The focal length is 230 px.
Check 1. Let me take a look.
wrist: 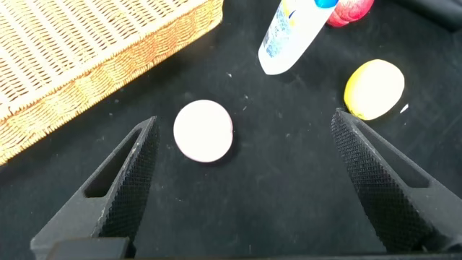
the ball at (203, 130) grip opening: 6 cm.
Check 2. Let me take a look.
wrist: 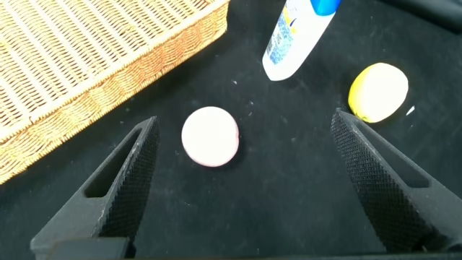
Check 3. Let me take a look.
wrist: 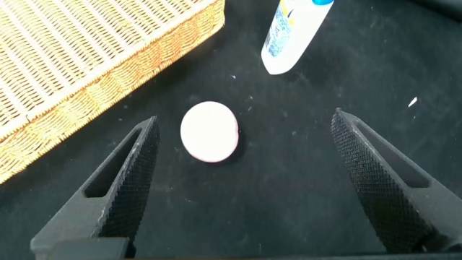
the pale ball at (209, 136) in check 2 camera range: 26 cm.
